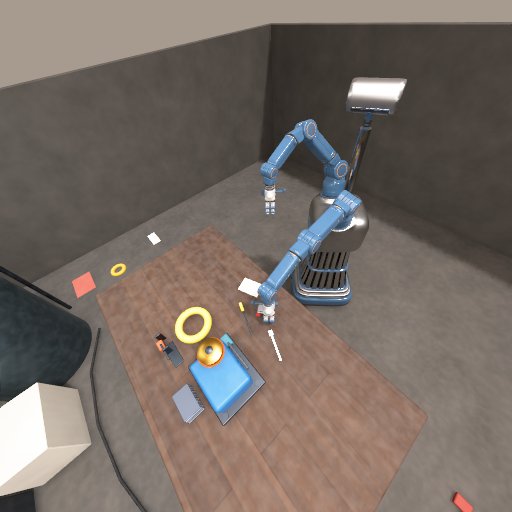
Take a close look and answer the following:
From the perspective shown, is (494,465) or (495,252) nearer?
(494,465)

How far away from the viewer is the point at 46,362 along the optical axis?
1605mm

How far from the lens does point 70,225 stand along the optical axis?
2.434 m

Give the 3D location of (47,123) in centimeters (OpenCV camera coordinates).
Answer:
(-184.5, -117.2, 188.7)

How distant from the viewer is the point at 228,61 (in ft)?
8.395

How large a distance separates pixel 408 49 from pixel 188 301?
2769 mm

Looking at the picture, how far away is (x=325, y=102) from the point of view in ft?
8.756

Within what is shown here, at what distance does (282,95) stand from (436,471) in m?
4.105

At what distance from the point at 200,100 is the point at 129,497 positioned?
11.946 feet

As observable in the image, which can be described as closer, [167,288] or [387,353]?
[167,288]

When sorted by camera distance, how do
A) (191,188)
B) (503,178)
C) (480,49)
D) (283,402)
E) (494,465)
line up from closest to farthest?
(283,402), (494,465), (480,49), (503,178), (191,188)

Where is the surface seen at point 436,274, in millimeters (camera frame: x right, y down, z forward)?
(1780, 182, 2104)

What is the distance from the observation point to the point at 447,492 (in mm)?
1242

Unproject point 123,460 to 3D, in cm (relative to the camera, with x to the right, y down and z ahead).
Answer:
(-90.6, 139.8, 145.8)

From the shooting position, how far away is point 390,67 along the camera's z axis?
6.628 ft

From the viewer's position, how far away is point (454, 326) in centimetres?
179.4

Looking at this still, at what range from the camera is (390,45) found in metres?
1.936

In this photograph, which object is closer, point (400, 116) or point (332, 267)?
point (332, 267)

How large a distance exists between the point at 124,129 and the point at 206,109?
3.349 ft

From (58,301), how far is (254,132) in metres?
3.328

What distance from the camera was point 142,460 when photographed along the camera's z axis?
1449 millimetres

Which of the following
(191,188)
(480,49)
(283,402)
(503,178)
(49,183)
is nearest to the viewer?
(283,402)

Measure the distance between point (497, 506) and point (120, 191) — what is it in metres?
3.952
